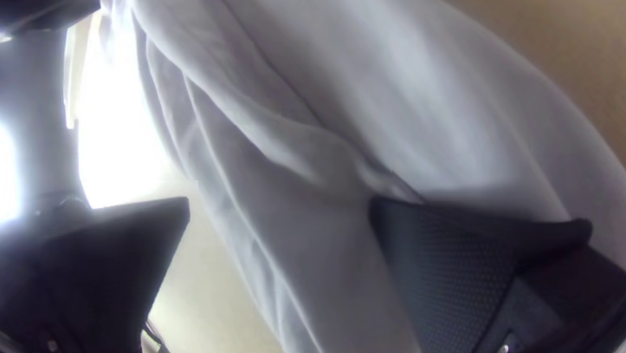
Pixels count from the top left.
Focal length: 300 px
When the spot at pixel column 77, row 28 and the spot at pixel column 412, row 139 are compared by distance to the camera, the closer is the spot at pixel column 412, row 139.
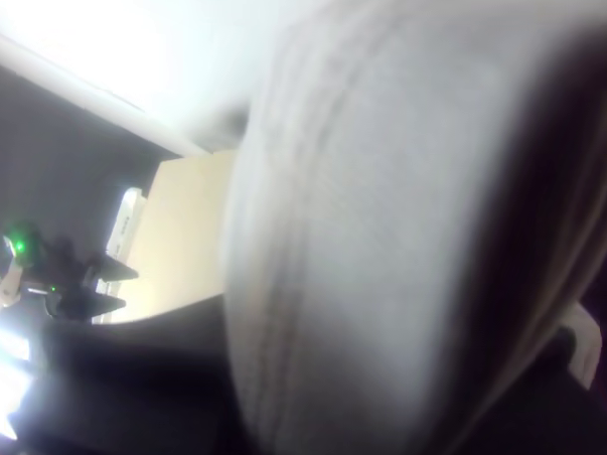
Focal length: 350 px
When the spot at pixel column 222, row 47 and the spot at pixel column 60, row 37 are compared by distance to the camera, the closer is the spot at pixel column 222, row 47.
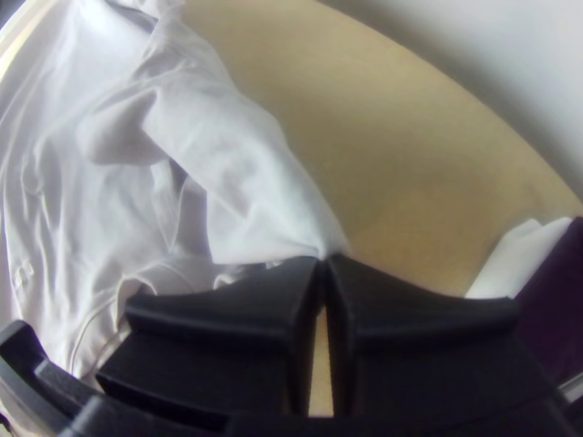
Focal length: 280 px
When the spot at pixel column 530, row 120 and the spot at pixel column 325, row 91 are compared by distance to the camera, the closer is the spot at pixel column 325, row 91.
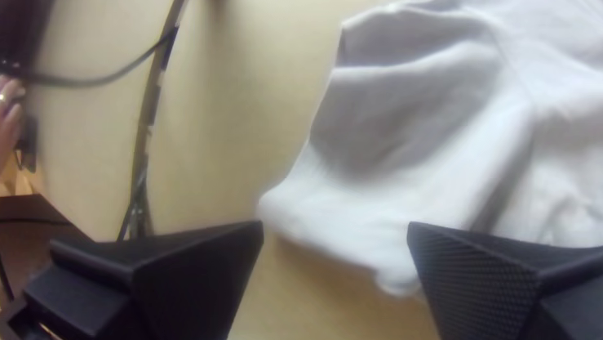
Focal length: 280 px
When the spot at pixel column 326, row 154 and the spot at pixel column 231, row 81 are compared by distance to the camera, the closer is the spot at pixel column 326, row 154.
